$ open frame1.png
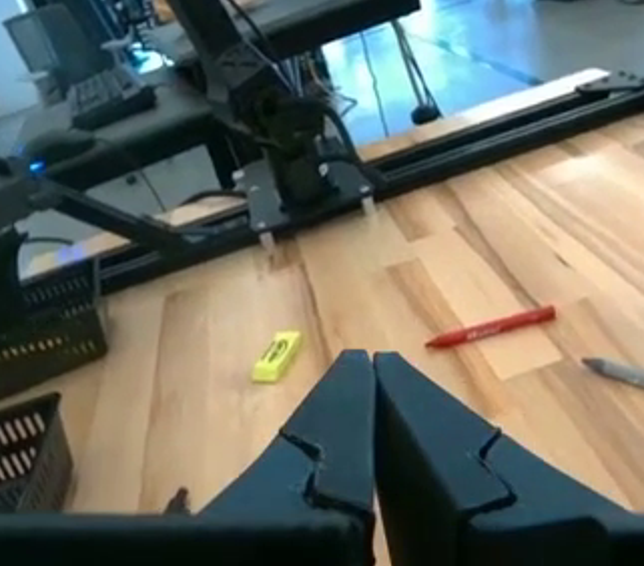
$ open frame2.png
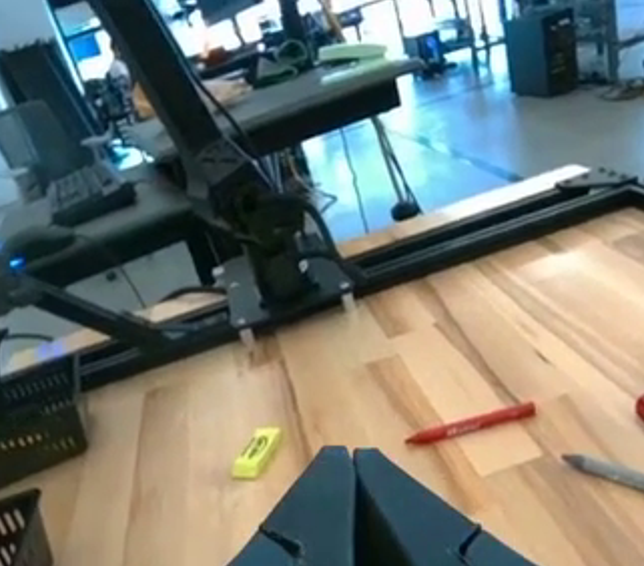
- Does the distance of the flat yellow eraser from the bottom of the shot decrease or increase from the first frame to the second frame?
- decrease
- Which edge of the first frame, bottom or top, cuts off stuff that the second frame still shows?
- top
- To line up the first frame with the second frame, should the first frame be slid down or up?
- down
